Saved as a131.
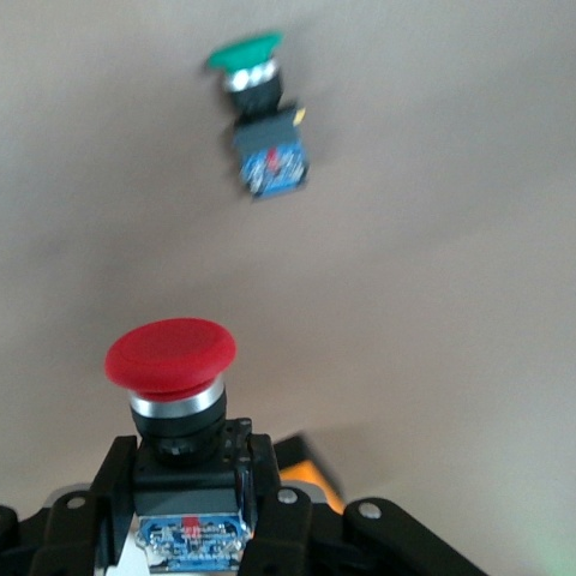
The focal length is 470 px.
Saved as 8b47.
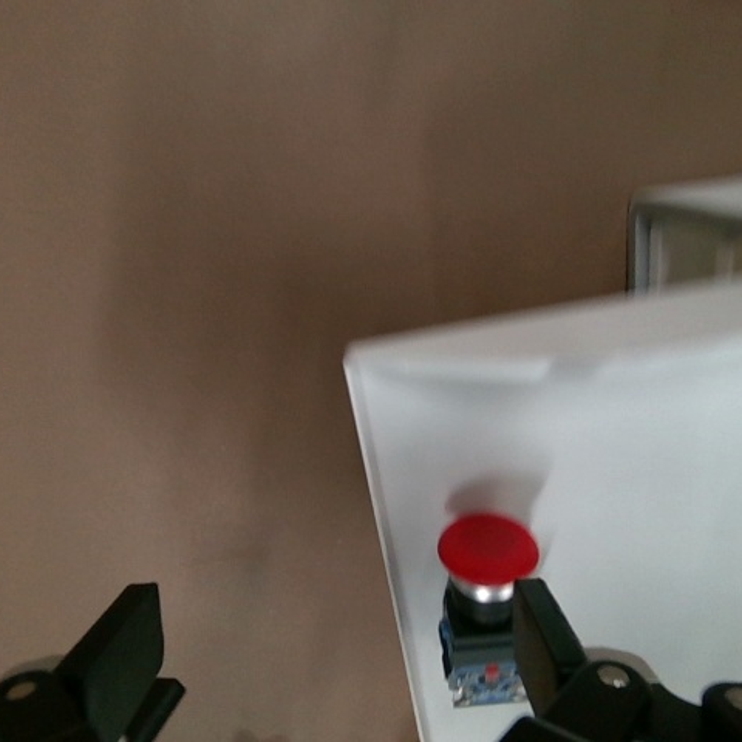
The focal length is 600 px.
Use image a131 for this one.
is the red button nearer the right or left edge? left
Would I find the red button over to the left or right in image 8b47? right
